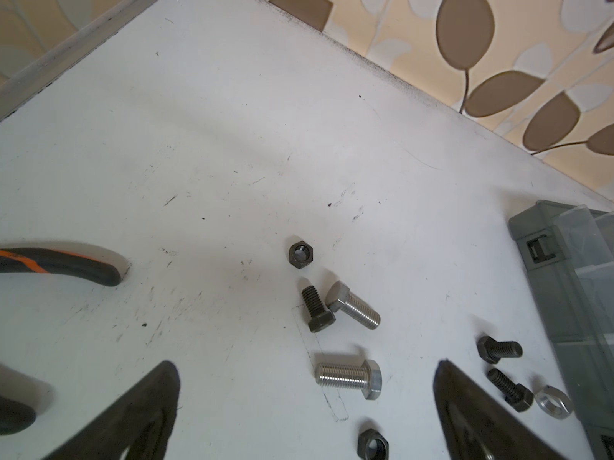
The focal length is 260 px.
With image rows numbered from the top starting at zero, is the row number of the silver screw seen at x=340, y=299 larger than that of the silver nut seen at x=555, y=403?
a) yes
b) no
Answer: b
If a cursor that belongs on the silver nut seen at x=555, y=403 sat on the silver screw seen at x=340, y=299 instead, which way would it be off, left or right?
a) right
b) left
Answer: b
Which would a vertical shutter slit moving right-to-left across the frame expose first, the silver nut seen at x=555, y=403 or the silver screw seen at x=340, y=299?
a) the silver screw
b) the silver nut
Answer: b
